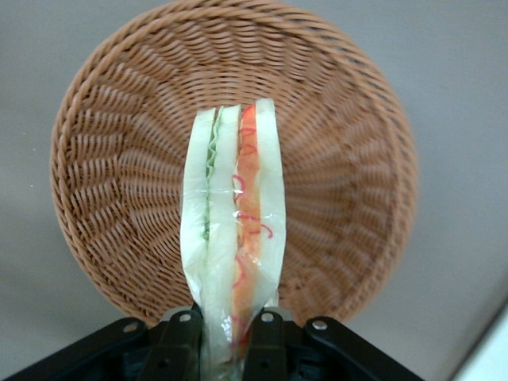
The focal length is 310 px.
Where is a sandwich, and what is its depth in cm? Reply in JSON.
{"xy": [233, 222], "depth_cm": 13.5}
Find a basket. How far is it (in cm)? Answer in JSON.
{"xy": [120, 158], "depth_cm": 28.8}
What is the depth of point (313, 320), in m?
0.11
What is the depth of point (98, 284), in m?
0.28
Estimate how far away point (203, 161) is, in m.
0.15
